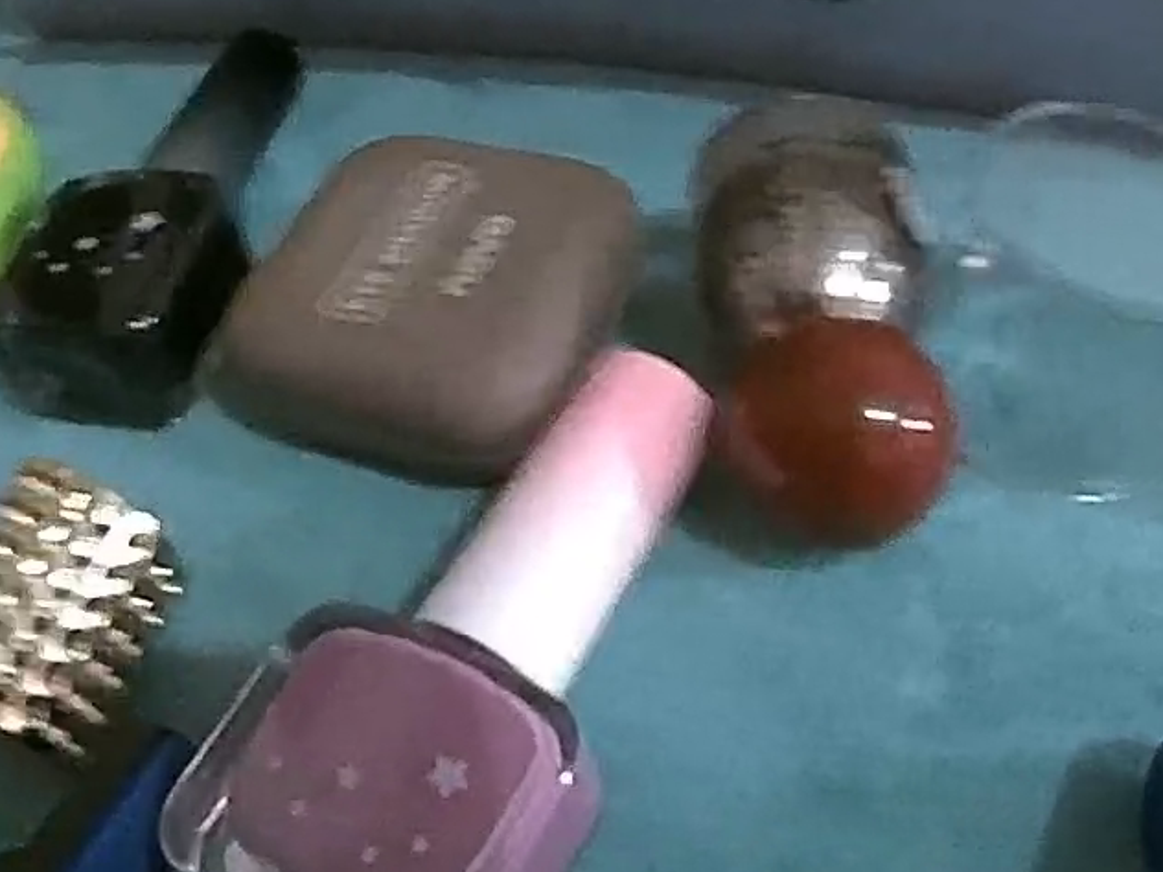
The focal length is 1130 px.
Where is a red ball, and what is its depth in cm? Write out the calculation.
Position in the image: (841, 433)
Edge pixels: (761, 343), (924, 515)
Size in pixels = √((924 - 761)² + (515 - 343)²) = 237 px
Real size ≈ 2.6 cm
Depth = focal length × real size / size in pixels = 1130 × 2.6 / 237 = 12.4 cm
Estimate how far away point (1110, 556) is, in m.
0.130
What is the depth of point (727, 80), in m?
0.188
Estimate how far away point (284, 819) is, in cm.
9.5
